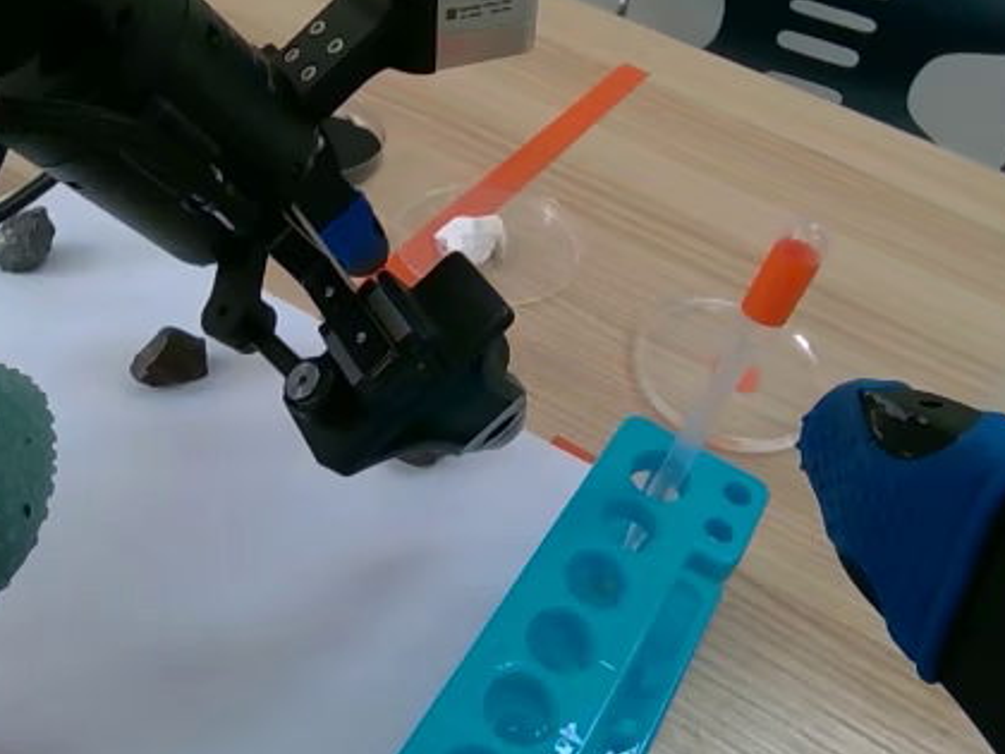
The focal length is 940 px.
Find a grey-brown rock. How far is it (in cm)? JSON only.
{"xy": [175, 357], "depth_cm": 36.2}
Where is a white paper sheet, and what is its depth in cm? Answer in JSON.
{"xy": [228, 630], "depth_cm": 30.5}
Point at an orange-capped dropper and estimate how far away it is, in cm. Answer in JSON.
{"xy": [793, 262], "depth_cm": 22.8}
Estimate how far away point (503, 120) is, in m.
0.55
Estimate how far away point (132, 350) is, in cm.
38.0
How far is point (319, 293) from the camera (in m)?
0.26
